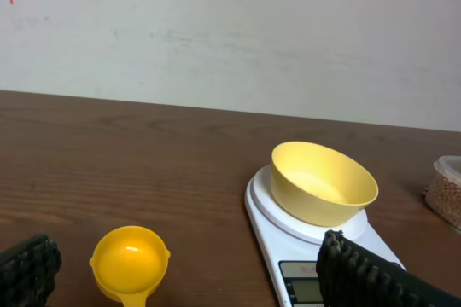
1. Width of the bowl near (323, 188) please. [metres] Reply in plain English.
The span of the bowl near (323, 188) from edge to edge is 0.105 metres.
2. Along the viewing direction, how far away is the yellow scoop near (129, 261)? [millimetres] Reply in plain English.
The z-distance from the camera to the yellow scoop near (129, 261) is 259 millimetres.
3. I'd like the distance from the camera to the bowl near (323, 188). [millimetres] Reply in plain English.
The distance from the camera to the bowl near (323, 188) is 354 millimetres.
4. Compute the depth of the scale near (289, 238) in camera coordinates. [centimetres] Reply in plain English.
The camera sees the scale near (289, 238) at a depth of 29.7 centimetres.
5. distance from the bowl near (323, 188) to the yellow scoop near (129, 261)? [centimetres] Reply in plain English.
Between the bowl near (323, 188) and the yellow scoop near (129, 261), the distance is 25.3 centimetres.
